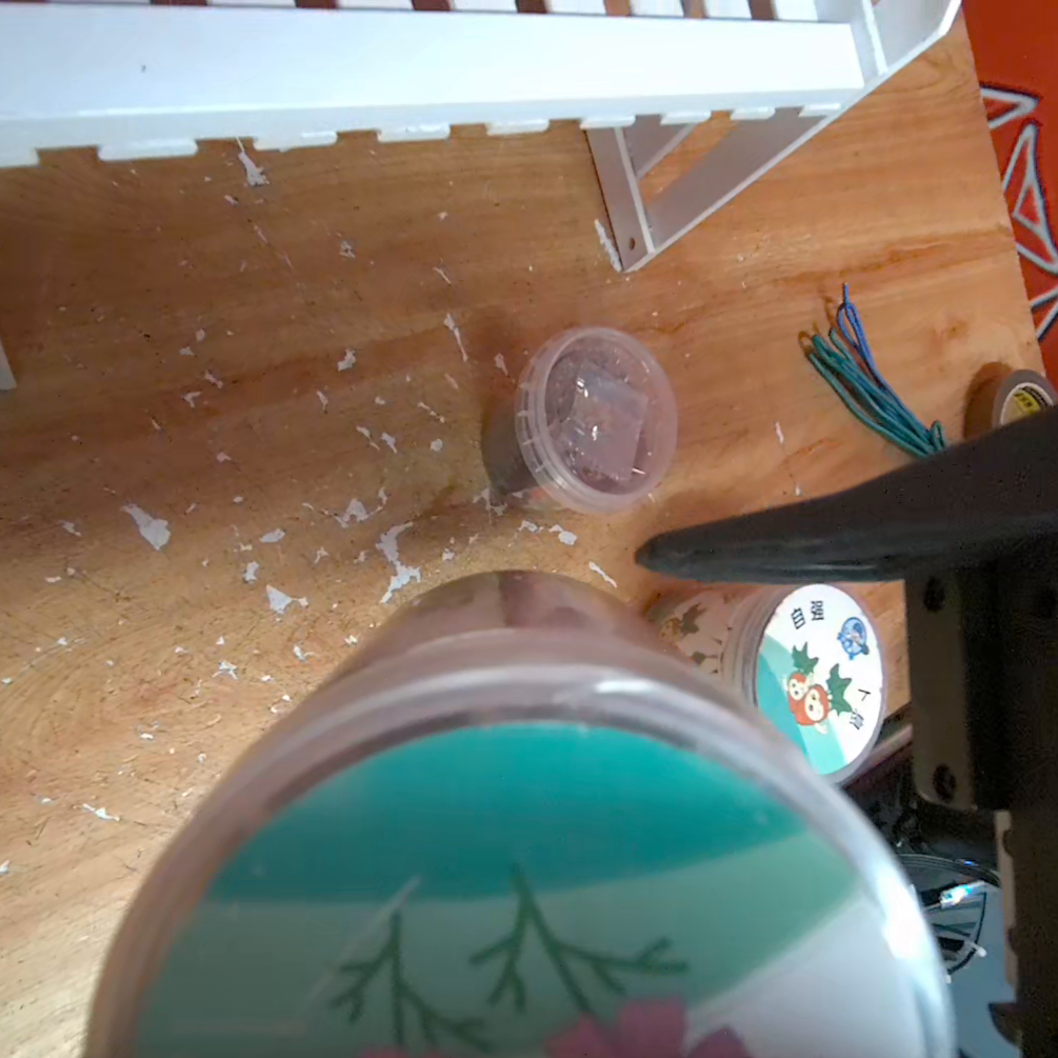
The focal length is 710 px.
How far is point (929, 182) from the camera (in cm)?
49.1
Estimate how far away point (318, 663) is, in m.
0.291
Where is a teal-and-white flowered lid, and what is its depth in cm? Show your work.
Pixel: (526, 964)
Edges: (145, 992), (920, 992)
Apparent size = 920 − 145 = 775 px
Physical size ≈ 6.9 cm
Distance = focal length × physical size / apparent size = 710 × 6.9 / 775 = 6.3 cm
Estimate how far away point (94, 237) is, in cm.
26.0
